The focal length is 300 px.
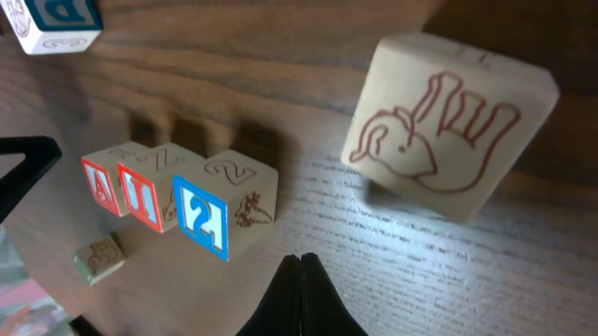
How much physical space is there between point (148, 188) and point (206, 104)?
4.5 centimetres

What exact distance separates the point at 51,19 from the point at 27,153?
9.6 cm

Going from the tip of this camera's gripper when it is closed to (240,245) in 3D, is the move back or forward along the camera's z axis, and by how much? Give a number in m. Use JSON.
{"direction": "forward", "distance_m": 0.025}

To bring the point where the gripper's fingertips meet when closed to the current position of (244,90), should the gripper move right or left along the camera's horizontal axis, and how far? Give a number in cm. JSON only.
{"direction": "left", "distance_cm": 2.0}

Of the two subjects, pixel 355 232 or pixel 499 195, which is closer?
pixel 499 195

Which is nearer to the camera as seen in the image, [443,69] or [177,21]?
[443,69]

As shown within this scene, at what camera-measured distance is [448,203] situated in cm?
6.1

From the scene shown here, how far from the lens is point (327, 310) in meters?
0.060

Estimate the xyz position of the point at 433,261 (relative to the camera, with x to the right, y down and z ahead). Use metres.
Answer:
(0.046, 0.032, 0.101)

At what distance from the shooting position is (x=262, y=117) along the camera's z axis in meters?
0.121

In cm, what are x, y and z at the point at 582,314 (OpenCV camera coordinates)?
(7.8, 4.0, 8.2)

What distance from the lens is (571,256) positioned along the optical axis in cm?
7.8

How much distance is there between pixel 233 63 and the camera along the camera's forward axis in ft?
0.391

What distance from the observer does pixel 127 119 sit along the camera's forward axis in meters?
0.183

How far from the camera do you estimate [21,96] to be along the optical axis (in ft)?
0.917

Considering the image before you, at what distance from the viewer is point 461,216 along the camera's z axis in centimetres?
6.0

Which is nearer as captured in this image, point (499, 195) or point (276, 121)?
point (499, 195)

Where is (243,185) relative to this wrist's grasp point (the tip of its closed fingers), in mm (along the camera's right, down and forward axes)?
(-19, -28, 18)

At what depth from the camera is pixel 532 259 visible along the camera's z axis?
8.4cm

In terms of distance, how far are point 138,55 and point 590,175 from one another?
0.180m

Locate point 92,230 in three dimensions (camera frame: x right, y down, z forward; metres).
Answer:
(-0.208, 0.065, 0.308)

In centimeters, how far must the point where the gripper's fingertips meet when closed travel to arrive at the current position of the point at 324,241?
3.4

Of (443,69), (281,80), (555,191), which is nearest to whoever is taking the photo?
(443,69)

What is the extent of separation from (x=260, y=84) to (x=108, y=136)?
0.481 feet

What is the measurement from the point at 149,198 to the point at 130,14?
0.089 meters

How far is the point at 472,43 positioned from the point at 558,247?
0.058 metres

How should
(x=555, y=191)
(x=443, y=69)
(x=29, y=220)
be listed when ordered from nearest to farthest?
(x=443, y=69), (x=555, y=191), (x=29, y=220)
